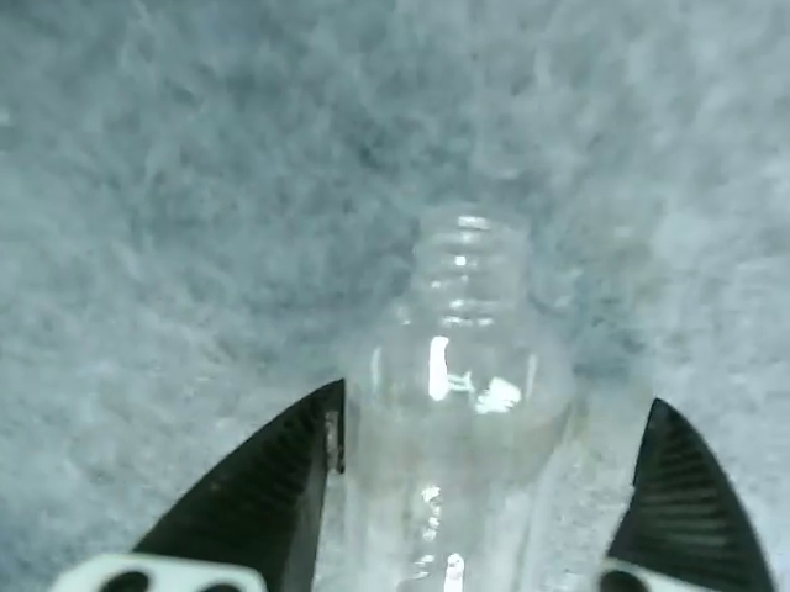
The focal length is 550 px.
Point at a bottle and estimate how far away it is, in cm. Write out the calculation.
Pixel: (459, 403)
Opposite edges: (347, 396), (574, 400)
Size in pixels = √((574 - 347)² + (400 - 396)²) = 227 px
True size ≈ 5.0 cm
Depth = focal length · true size / size in pixels = 550 · 5.0 / 227 = 12.1 cm
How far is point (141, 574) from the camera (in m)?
0.071
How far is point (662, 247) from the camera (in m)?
0.110
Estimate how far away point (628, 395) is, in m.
0.125
